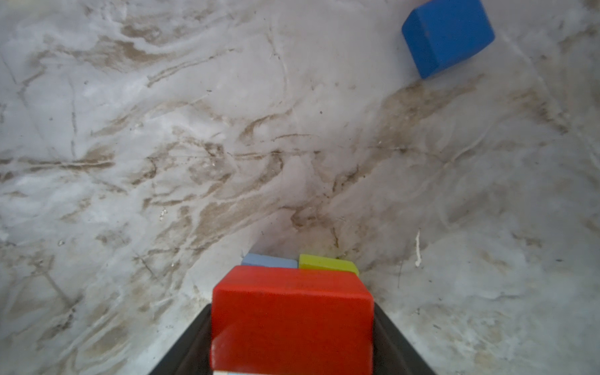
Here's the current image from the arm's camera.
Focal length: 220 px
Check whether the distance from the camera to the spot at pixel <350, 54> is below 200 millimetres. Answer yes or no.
yes
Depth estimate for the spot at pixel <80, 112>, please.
127 millimetres
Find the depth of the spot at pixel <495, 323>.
126 millimetres
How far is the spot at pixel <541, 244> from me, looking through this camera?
126 millimetres
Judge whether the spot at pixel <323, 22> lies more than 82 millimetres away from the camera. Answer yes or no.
yes
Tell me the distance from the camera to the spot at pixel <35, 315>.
128 millimetres
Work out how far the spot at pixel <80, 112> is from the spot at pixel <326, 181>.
149 millimetres
